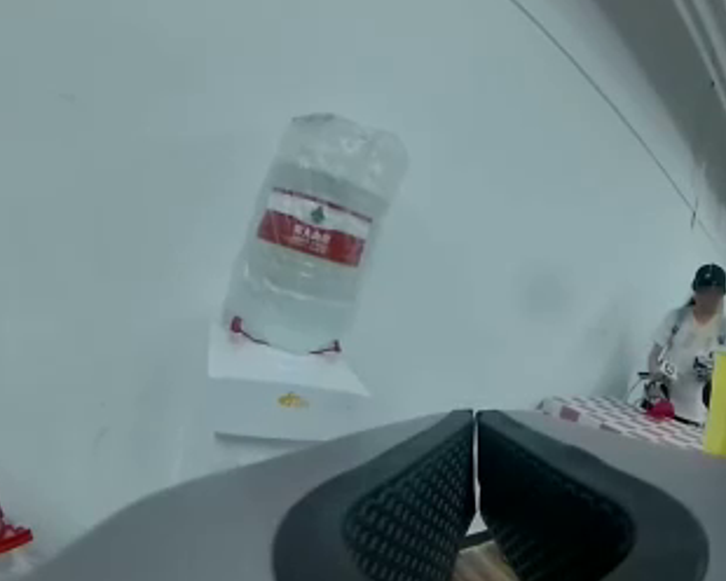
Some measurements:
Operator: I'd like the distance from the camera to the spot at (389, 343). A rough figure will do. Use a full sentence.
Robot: The range from the camera to the spot at (389, 343) is 96 cm.
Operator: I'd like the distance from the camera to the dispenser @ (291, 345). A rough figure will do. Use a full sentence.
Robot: The range from the camera to the dispenser @ (291, 345) is 68 cm.
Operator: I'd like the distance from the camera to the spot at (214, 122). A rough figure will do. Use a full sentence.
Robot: The range from the camera to the spot at (214, 122) is 71 cm.
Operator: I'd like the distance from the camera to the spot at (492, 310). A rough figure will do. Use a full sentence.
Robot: The range from the camera to the spot at (492, 310) is 108 cm.
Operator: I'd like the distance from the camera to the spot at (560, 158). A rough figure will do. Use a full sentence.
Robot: The range from the camera to the spot at (560, 158) is 108 cm.
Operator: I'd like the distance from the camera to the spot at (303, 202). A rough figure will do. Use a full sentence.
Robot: The range from the camera to the spot at (303, 202) is 60 cm.
